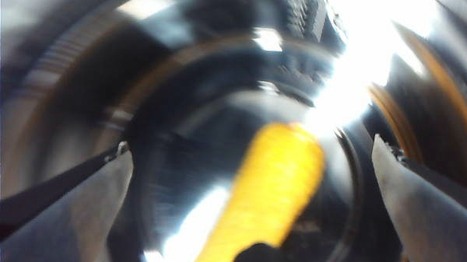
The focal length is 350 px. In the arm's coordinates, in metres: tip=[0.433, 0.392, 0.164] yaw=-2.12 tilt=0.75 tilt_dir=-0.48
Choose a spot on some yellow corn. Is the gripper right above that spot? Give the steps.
Yellow corn: pixel (268, 204)
Going straight down, the gripper lands at: (260, 170)
Gap right in the picture: about 0.004 m
Gap up in the picture: about -0.016 m
Picture right, in the arm's axes = (cos(yaw), sin(yaw)) = (cos(-2.12), sin(-2.12)) = (-0.522, -0.853)
Picture up, in the arm's axes = (-sin(yaw), cos(yaw)) = (0.853, -0.522)
Move = gap right * picture right + gap up * picture up = 0.004 * (-0.522, -0.853) + (-0.016) * (0.853, -0.522) = (-0.016, 0.005) m
New position = tip + move = (0.433, 0.392) + (-0.016, 0.005) = (0.417, 0.397) m
Length of the move = sqrt((-0.016)^2 + 0.005^2) = 0.017 m
Lined up (within 0.02 m)? 0.017 < 0.02, so yes
